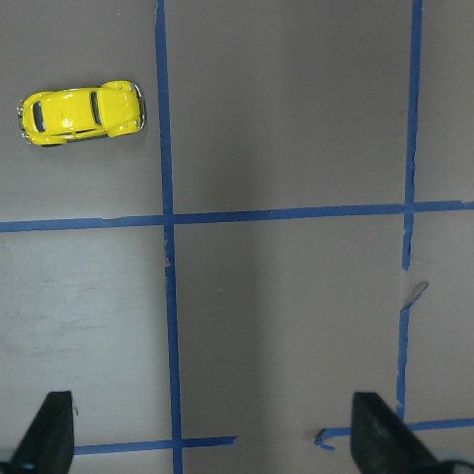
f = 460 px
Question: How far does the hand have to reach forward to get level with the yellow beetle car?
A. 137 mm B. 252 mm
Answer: B

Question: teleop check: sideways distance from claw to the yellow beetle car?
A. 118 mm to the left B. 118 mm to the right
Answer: A

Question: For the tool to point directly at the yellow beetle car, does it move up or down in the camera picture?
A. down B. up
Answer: B

